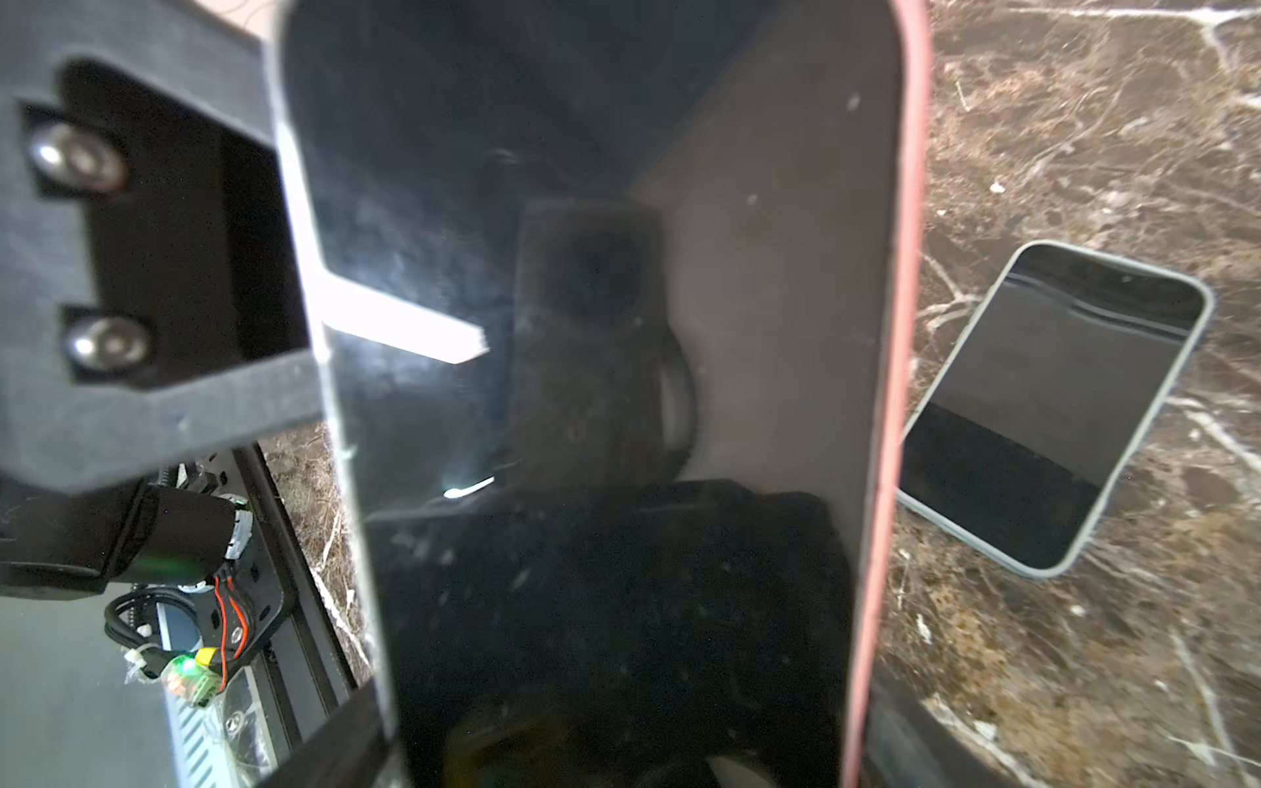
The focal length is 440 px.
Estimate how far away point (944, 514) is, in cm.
19.8
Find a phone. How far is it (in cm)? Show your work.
Location: (1044, 398)
Edges: (965, 541), (1122, 258)
Span in pixels = √((1122 - 965)² + (541 - 258)²) = 324 px
True span ≈ 15.2 cm
Depth = focal length · true span / span in pixels = 440 · 15.2 / 324 = 20.6 cm
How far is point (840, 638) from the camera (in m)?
0.061
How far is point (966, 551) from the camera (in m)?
0.198
